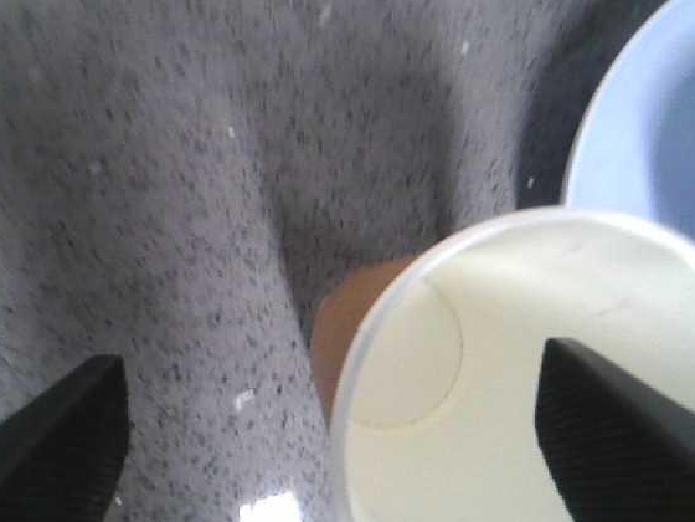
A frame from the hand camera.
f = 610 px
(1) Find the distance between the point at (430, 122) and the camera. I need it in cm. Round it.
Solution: about 24 cm
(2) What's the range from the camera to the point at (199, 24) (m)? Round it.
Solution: about 0.22 m
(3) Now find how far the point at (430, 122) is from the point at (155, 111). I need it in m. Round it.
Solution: about 0.10 m
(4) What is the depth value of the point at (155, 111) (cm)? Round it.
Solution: about 22 cm
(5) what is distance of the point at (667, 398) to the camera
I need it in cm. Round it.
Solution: about 10 cm
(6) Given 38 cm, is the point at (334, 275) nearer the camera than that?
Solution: yes
